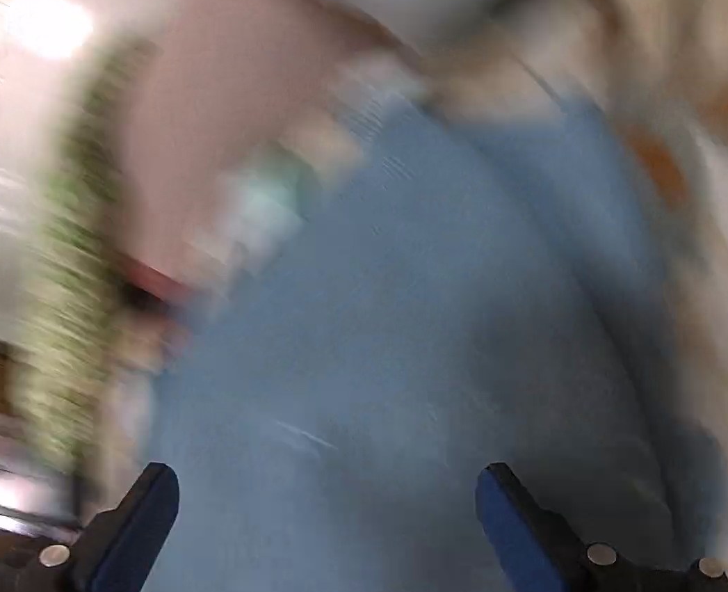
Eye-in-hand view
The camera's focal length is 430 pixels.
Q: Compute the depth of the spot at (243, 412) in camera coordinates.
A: 26.3 cm
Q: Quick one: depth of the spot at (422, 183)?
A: 21.6 cm
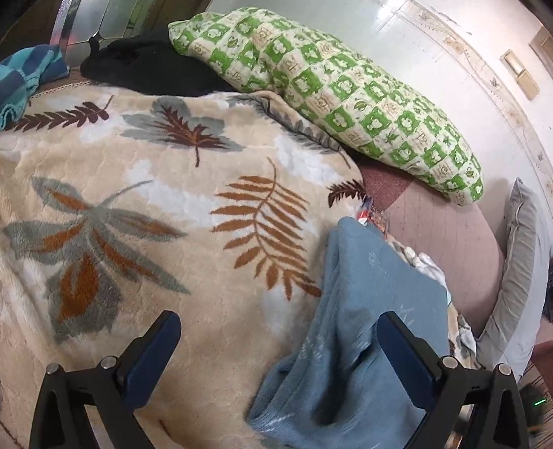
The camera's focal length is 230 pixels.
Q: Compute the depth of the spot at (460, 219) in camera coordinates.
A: 39.9 cm
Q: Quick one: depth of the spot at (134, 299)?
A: 12.9 cm
